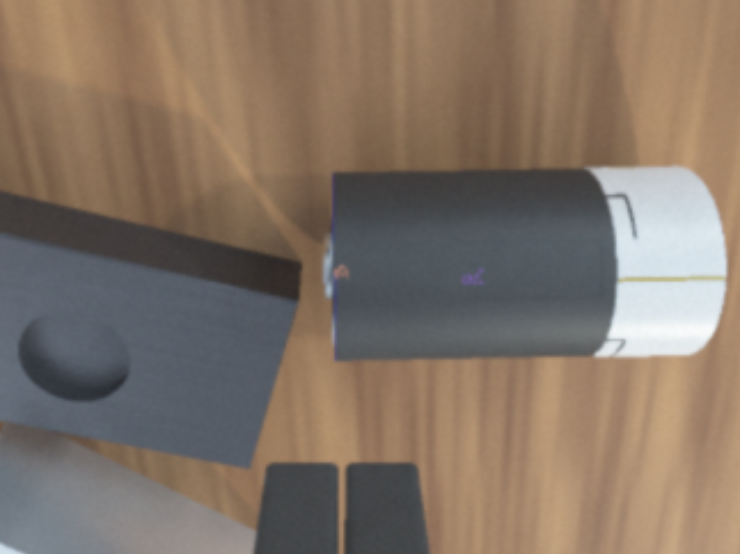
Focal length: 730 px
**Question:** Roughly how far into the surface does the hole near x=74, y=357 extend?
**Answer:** 0.4 cm

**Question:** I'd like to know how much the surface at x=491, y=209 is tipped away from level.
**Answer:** 60°

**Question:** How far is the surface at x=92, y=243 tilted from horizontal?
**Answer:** 88°

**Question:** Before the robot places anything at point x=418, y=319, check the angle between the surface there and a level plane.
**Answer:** 3°

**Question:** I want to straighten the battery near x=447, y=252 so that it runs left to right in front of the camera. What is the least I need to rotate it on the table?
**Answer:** 0°

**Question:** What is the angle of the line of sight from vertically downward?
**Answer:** 29°

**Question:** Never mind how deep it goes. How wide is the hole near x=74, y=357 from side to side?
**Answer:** 2.1 cm

